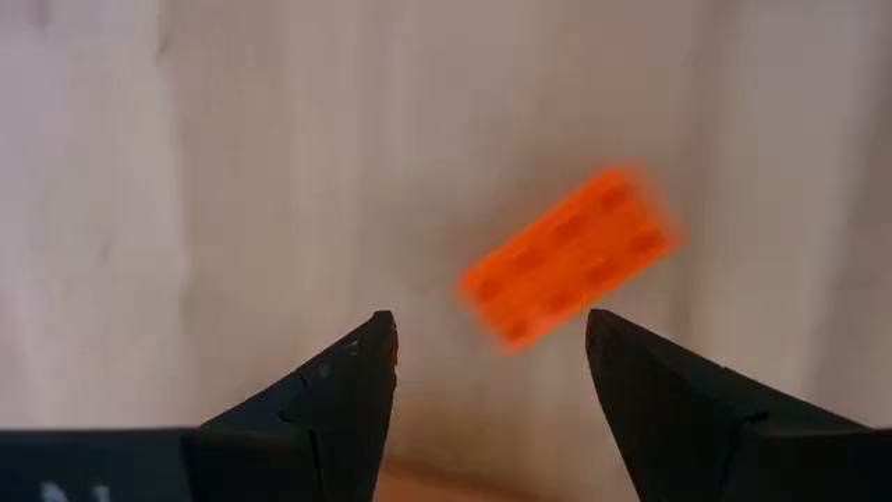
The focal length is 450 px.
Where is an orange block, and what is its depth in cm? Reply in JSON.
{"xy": [602, 234], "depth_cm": 13.7}
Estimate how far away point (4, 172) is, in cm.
18.9
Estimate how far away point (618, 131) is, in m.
0.151
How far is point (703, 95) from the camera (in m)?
0.145
